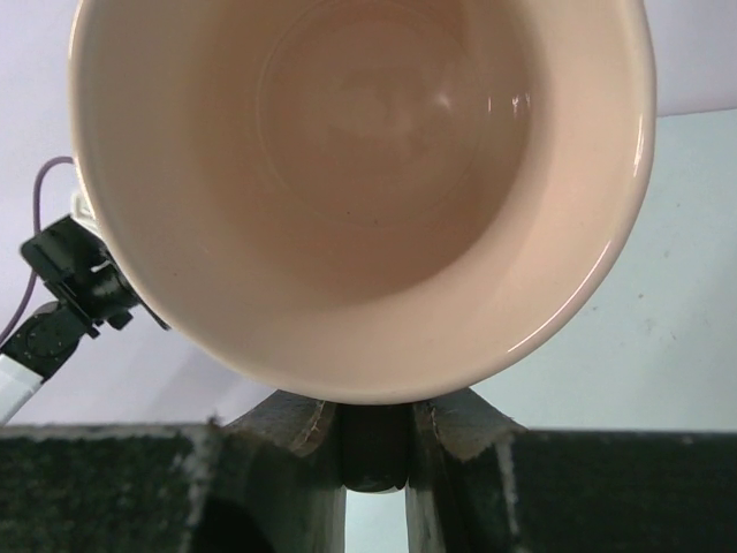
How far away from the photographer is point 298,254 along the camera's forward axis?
0.387ft

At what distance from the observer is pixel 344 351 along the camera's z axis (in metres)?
0.10

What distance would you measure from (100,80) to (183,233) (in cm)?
3.0

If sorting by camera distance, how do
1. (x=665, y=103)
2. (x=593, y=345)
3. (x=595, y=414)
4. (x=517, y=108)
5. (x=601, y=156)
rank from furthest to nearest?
(x=665, y=103)
(x=593, y=345)
(x=595, y=414)
(x=517, y=108)
(x=601, y=156)

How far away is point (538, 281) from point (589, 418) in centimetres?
41.0

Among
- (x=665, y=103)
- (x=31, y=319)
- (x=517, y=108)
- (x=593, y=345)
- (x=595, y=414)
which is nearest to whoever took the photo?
(x=517, y=108)

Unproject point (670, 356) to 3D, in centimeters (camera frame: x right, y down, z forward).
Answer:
(26.2, 6.9, 42.0)

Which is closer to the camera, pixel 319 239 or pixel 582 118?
pixel 582 118

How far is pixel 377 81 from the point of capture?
5.11 inches

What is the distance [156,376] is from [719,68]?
94.5 centimetres

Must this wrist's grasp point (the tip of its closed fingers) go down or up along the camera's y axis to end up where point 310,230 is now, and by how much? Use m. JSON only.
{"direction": "up", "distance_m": 0.029}

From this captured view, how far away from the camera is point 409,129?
132mm

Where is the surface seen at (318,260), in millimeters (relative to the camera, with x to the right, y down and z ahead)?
(-12, -4, 119)

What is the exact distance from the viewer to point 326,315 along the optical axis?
4.12 inches

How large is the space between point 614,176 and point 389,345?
5.0 cm

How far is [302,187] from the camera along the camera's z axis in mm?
130

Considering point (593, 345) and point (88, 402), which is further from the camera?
point (88, 402)

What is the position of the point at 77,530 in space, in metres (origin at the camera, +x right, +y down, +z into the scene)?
(-0.018, 0.016, 0.031)

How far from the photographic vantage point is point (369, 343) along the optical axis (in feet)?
0.32

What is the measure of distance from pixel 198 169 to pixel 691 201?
1.798 feet

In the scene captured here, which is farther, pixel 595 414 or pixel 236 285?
pixel 595 414

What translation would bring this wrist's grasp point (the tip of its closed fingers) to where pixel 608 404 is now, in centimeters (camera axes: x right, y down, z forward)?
(21.3, 9.7, 28.7)

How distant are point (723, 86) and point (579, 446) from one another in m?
0.65

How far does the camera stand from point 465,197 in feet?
0.41

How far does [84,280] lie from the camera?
0.54 metres

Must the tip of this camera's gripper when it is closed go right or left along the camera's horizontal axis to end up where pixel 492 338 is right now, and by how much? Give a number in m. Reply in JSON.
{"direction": "right", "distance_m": 0.020}

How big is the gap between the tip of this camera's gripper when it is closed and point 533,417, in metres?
0.40
